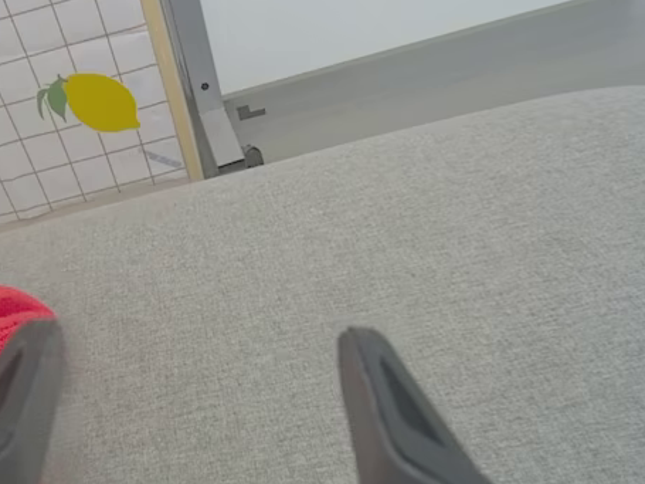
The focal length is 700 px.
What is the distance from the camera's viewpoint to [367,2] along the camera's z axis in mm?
1035

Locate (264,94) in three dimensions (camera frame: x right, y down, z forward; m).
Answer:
(-0.090, -0.231, 1.123)

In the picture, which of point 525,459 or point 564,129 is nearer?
point 525,459

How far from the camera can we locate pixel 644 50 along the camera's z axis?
113.1 cm

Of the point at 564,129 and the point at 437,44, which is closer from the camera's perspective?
the point at 564,129

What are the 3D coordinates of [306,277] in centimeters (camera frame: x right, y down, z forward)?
(-0.7, 1.6, 32.5)

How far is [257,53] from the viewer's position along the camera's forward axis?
1036 millimetres

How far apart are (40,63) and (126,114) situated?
0.120 meters

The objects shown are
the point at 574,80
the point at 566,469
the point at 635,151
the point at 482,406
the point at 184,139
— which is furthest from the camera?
the point at 574,80

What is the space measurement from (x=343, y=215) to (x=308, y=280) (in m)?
0.054

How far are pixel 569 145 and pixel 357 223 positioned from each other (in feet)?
0.391

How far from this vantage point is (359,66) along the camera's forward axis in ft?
3.737

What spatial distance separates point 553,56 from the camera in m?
1.156

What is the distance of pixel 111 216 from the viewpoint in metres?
0.396

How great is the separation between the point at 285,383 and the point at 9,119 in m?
0.682

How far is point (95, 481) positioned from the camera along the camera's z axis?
0.245 metres

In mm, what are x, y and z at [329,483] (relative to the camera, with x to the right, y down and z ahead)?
(3, 82, 241)

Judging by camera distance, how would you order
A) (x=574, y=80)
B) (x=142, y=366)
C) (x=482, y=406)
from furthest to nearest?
(x=574, y=80)
(x=142, y=366)
(x=482, y=406)

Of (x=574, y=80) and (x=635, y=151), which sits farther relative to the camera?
(x=574, y=80)

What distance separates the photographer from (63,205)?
0.899 metres

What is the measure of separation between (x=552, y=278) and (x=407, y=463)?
0.242 m

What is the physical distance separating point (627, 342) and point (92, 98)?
0.701 meters

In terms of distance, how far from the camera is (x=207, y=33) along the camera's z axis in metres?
0.997
